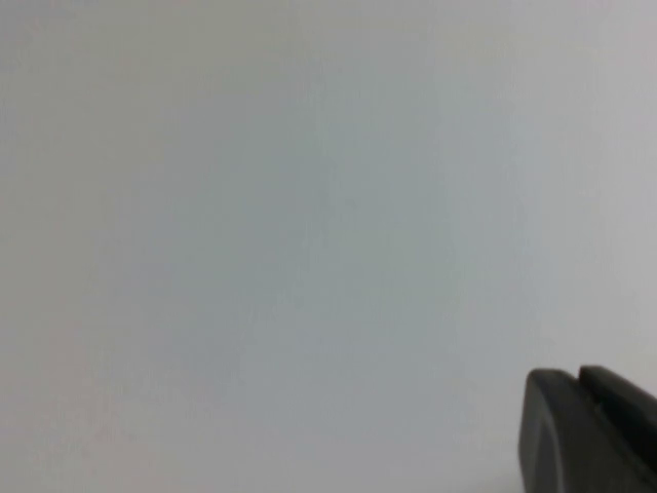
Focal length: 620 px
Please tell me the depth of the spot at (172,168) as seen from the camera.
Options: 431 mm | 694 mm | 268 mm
431 mm
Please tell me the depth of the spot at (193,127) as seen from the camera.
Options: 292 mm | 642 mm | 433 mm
433 mm
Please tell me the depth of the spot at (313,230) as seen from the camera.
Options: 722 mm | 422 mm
422 mm
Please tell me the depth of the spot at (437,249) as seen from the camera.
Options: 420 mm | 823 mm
420 mm
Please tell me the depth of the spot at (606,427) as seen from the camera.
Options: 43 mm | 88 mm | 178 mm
88 mm
